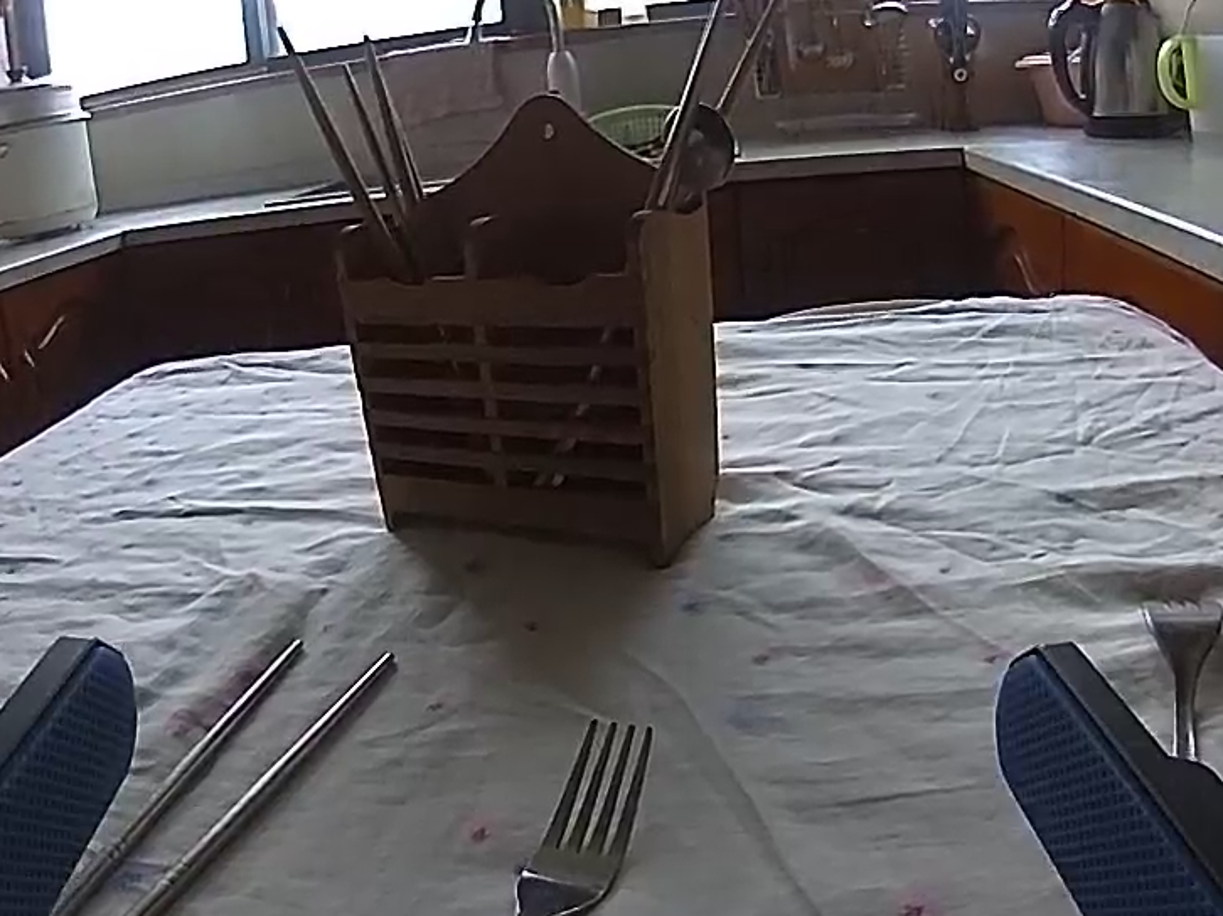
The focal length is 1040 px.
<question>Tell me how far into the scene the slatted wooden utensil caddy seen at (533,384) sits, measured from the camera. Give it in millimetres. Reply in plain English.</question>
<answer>The camera sees the slatted wooden utensil caddy seen at (533,384) at a depth of 411 millimetres.</answer>
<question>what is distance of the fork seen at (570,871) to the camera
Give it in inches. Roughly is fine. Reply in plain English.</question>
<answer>The distance from the camera to the fork seen at (570,871) is 9 inches.</answer>
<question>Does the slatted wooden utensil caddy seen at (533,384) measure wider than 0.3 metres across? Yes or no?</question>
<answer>no</answer>
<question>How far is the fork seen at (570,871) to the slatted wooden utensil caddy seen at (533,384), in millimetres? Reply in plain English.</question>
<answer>The Euclidean distance from the fork seen at (570,871) to the slatted wooden utensil caddy seen at (533,384) measures 210 millimetres.</answer>
